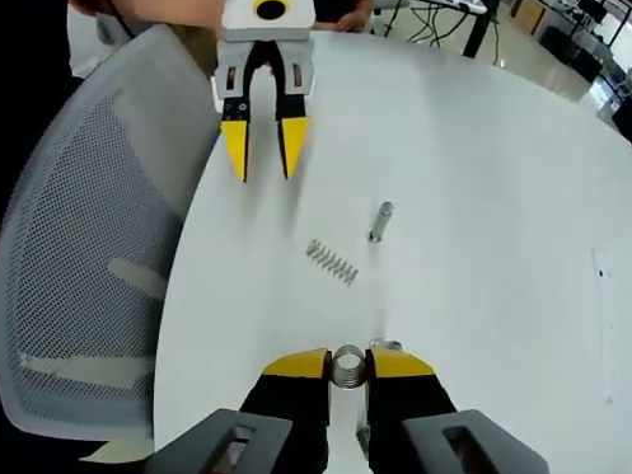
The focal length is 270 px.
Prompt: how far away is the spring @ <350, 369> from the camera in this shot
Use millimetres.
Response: around 109 millimetres

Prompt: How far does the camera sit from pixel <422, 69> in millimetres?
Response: around 392 millimetres

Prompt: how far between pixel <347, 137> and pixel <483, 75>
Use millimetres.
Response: around 379 millimetres

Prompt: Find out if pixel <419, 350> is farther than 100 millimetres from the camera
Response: yes

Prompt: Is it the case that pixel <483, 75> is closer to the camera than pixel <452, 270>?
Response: no

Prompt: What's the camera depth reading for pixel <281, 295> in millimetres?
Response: around 241 millimetres

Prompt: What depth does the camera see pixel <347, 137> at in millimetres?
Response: around 316 millimetres

